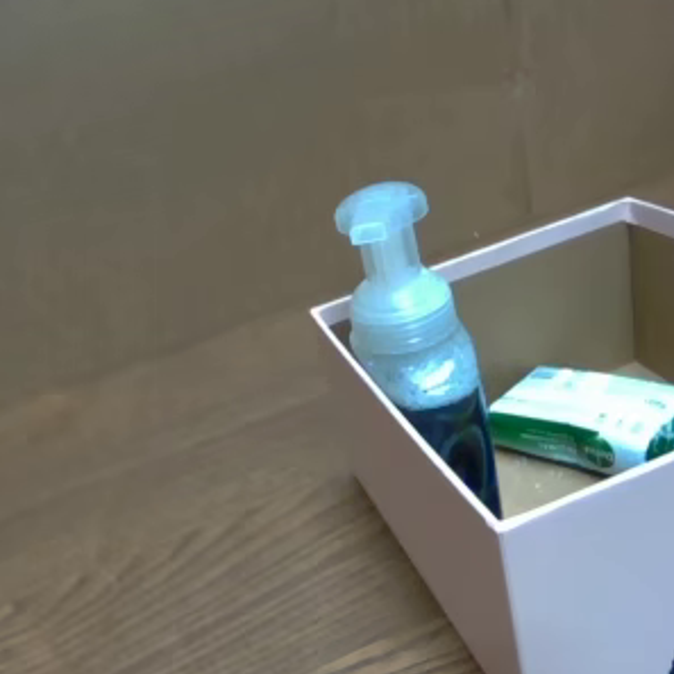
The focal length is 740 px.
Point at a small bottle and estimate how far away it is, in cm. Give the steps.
Position in the image: (411, 341)
Edges: (368, 372), (470, 340)
Size in the image = √((470 − 368)² + (372 − 340)²) = 107 px
Real size ≈ 4.2 cm
Distance from the camera = focal length × real size / size in the image = 740 × 4.2 / 107 = 29.0 cm
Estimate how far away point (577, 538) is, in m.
0.209
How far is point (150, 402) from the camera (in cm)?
54.5
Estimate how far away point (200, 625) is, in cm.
34.1
